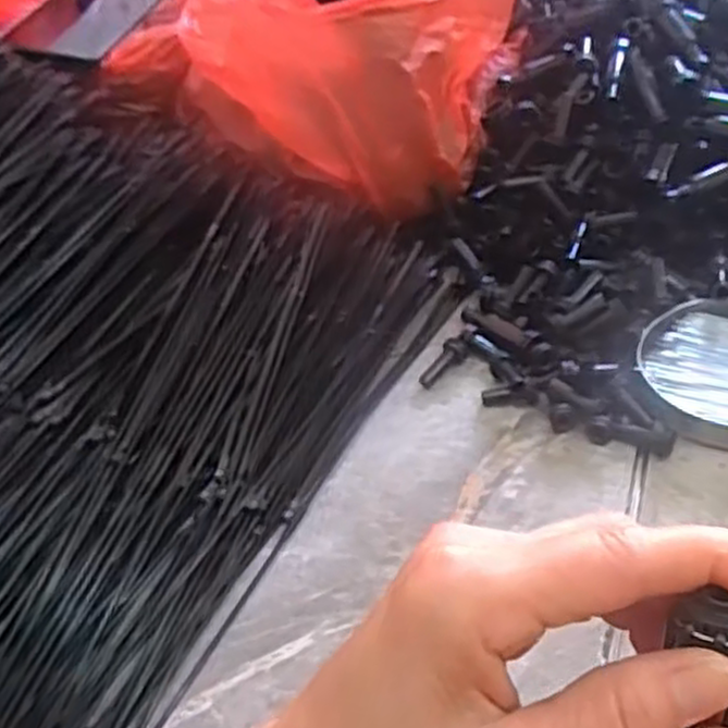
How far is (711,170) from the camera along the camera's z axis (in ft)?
1.873

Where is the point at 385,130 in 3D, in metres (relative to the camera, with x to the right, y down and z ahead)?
(0.021, -0.156, 0.625)

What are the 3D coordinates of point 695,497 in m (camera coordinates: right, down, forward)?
(0.196, 0.078, 0.465)

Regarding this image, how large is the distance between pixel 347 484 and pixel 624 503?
0.169m

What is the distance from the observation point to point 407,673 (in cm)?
17.9

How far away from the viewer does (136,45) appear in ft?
2.418

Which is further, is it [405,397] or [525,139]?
[525,139]

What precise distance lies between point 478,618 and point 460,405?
1.244 ft

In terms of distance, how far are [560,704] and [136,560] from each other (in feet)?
1.144

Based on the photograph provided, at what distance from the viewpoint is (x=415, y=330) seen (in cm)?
59.9

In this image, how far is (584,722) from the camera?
6.84 inches

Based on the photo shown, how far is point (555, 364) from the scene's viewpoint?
544 millimetres

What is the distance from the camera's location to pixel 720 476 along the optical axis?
0.473 meters

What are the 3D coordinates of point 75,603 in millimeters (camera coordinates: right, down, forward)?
(-152, 132, 468)

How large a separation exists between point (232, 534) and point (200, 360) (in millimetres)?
112

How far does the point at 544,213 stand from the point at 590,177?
46 millimetres

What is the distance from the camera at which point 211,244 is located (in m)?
0.584

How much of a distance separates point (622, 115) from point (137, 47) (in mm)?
378

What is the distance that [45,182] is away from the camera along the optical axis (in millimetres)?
601
